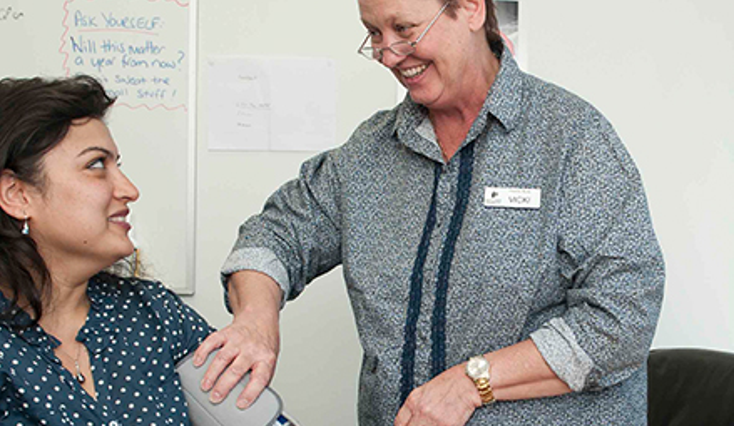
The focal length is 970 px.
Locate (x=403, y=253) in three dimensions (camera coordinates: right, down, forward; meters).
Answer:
(0.06, 0.07, 1.63)

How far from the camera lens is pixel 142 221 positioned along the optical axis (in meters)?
2.74

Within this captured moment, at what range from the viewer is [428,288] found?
5.21 feet

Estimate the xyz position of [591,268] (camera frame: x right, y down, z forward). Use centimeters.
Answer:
(35, 9, 150)

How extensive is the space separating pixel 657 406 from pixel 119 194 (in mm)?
1332

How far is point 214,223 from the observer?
9.06ft

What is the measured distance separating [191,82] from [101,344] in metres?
1.39

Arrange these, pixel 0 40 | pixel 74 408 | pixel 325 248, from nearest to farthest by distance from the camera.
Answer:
1. pixel 74 408
2. pixel 325 248
3. pixel 0 40

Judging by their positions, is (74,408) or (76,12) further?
(76,12)

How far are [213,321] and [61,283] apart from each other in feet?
4.24

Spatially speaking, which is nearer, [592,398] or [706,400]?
[592,398]

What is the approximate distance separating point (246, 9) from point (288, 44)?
0.50ft

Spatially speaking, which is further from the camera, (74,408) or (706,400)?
(706,400)

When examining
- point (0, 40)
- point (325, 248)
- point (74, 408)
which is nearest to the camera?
point (74, 408)

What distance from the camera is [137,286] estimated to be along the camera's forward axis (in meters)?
1.63

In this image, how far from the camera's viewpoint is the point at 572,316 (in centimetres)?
149

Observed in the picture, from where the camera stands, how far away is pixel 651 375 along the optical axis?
224 centimetres

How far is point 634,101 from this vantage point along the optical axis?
2.85m

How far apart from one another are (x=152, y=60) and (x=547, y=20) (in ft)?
3.74

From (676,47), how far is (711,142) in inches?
11.7

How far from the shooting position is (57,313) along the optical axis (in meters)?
1.49

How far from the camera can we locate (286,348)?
2.79 metres

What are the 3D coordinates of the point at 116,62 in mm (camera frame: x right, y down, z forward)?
(-704, -422, 2726)
